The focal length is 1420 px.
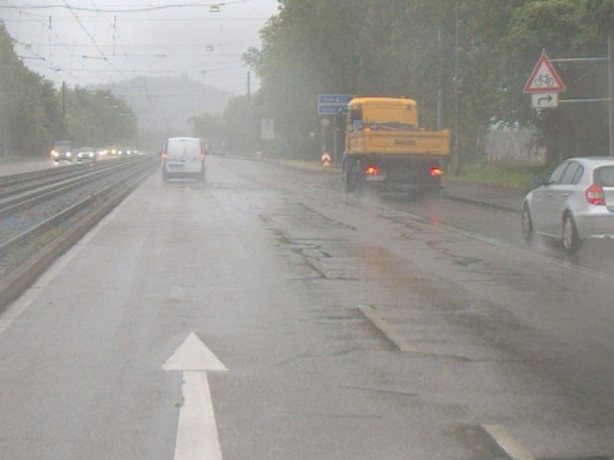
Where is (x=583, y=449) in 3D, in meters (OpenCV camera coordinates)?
(1.43, 1.08, 7.54)

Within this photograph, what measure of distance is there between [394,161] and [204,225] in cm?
1608

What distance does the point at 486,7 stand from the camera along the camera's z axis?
56.5 m

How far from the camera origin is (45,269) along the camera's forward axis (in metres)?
16.5

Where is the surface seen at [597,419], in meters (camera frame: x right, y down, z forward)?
(1.64, 1.02, 8.24)

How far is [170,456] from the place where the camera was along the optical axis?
273 inches

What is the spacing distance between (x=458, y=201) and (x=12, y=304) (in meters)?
28.2

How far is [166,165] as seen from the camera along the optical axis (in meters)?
55.6

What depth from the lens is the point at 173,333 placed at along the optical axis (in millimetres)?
11362

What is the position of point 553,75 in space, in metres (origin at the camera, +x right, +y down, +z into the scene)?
(6.89, -4.13, 40.09)

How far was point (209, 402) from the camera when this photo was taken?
8558 mm

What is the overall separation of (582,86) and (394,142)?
6184 millimetres

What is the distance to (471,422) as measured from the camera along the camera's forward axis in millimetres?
8005

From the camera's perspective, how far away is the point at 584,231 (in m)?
21.2

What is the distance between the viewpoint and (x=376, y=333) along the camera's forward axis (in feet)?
38.0
